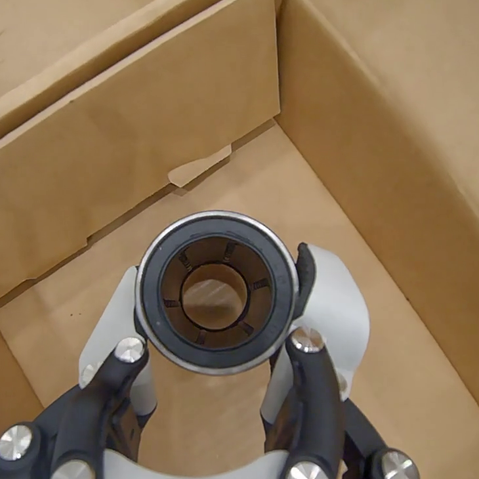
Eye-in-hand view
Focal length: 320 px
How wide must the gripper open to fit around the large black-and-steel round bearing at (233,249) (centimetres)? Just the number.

5.0

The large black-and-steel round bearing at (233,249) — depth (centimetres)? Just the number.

10.7

